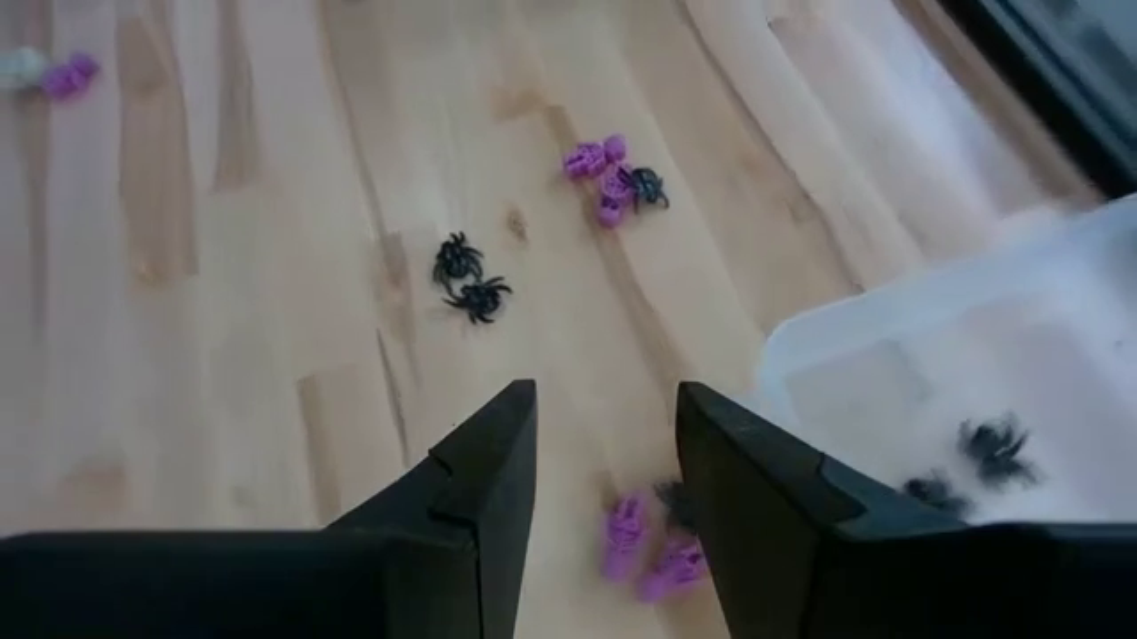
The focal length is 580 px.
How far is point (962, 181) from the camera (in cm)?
28.9
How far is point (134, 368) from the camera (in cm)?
29.2
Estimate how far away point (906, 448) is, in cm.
24.3
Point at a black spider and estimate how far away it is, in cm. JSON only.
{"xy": [480, 300], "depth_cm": 28.7}
